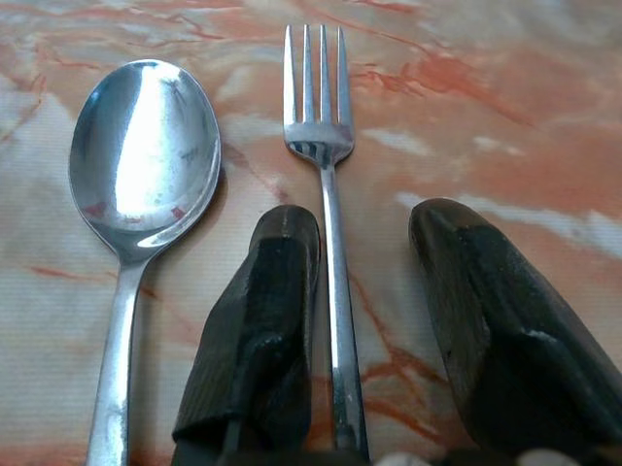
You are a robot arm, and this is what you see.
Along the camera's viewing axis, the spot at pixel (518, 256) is 0.069 m out.
